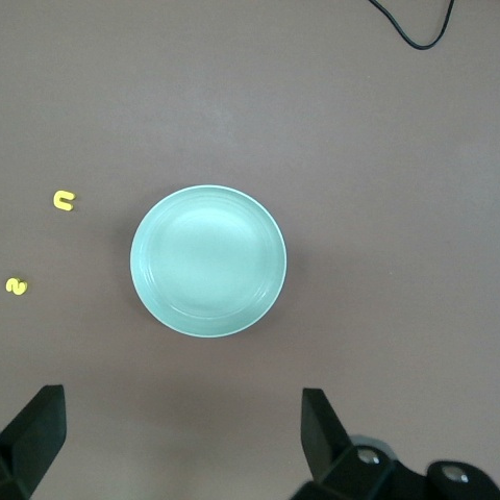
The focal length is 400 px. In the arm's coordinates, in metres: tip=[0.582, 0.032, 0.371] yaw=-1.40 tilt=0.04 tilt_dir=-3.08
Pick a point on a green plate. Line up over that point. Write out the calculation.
Green plate: pixel (208, 260)
Where the gripper would land: (204, 252)
Gap right in the picture ≈ 0.006 m
Gap up in the picture ≈ -0.012 m
Picture right, in the arm's axes = (cos(yaw), sin(yaw)) = (cos(-1.40), sin(-1.40)) = (0.170, -0.985)
Picture up, in the arm's axes = (-sin(yaw), cos(yaw)) = (0.985, 0.170)
Move = gap right * picture right + gap up * picture up = 0.006 * (0.170, -0.985) + (-0.012) * (0.985, 0.170) = (-0.011, -0.008) m
New position = tip + move = (0.582, 0.032) + (-0.011, -0.008) = (0.571, 0.024) m
Distance to move = sqrt((-0.011)^2 + (-0.008)^2) = 0.014 m
Lined up before moving (within 0.02 m)? 0.014 < 0.02, so yes
